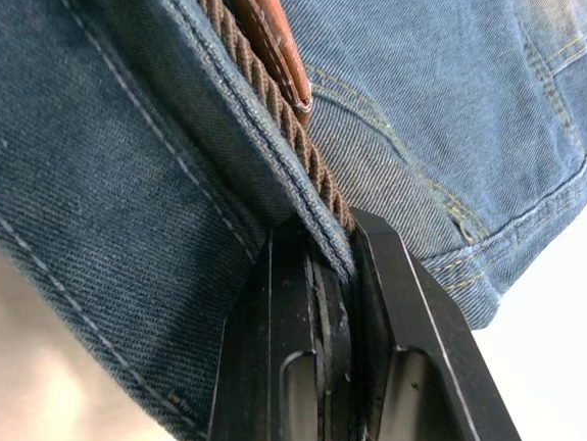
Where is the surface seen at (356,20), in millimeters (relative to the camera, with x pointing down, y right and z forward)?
(-63, 20, 123)

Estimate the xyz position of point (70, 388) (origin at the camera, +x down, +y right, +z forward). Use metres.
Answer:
(0.039, -0.052, 0.094)

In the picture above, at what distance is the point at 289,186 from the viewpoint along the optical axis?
0.238 ft

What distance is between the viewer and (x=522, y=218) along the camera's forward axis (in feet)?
0.500

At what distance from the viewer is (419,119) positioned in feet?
0.430

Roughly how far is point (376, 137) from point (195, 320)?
0.069 m

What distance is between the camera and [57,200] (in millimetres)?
76

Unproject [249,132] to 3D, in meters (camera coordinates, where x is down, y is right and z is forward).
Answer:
(-0.016, -0.008, 0.074)

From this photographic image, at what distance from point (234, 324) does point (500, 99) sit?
149 millimetres

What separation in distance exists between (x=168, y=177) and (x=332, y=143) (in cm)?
4.3

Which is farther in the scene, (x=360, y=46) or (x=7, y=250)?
(x=360, y=46)

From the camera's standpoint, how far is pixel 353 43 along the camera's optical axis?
0.396 ft

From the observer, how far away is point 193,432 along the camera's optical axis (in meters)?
0.080

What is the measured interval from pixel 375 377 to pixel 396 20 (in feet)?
0.391

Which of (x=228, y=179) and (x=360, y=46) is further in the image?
(x=360, y=46)

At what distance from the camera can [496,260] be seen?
13.9cm

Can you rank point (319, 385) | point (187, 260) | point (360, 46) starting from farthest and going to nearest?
1. point (360, 46)
2. point (187, 260)
3. point (319, 385)

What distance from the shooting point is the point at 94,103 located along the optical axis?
8.1cm

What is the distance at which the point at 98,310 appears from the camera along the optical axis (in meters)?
0.076

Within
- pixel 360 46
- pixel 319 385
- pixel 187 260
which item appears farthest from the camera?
pixel 360 46

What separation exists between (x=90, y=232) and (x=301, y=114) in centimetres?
5.2

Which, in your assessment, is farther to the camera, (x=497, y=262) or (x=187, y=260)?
(x=497, y=262)

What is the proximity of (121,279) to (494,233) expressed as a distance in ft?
0.397
